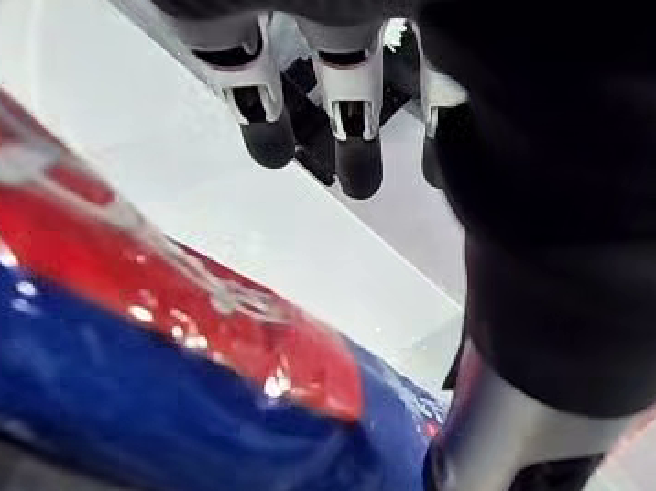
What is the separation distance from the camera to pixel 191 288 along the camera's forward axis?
9.9cm

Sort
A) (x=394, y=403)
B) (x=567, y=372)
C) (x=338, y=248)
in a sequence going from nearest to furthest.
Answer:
(x=567, y=372)
(x=394, y=403)
(x=338, y=248)

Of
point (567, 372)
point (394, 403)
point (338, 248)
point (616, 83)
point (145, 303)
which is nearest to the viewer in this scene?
point (616, 83)

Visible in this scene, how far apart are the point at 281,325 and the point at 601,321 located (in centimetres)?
6.3

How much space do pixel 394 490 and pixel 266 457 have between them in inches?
1.28

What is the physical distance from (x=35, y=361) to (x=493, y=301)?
5.7cm

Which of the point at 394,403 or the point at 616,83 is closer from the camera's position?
the point at 616,83

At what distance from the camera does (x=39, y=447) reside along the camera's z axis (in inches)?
3.00

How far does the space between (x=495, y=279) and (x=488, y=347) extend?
13 millimetres

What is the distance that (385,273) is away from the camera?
475 mm

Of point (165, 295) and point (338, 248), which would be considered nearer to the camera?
point (165, 295)

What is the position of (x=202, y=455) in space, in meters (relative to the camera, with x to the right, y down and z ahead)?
(-0.019, 0.033, 0.091)

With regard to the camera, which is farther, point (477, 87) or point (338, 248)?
point (338, 248)

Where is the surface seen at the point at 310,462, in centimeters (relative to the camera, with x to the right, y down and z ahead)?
(-0.3, 3.9, 10.0)

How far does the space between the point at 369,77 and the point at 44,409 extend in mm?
120

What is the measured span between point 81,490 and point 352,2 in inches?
2.94

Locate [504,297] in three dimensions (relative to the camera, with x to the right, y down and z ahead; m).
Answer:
(0.022, 0.006, 0.064)

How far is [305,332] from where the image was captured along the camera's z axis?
4.40 inches

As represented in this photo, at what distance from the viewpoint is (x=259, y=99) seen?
0.156 meters

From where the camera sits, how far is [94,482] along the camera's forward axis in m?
0.082

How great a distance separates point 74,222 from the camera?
88mm

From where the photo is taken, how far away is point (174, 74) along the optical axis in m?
0.361

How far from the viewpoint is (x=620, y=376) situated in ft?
0.208
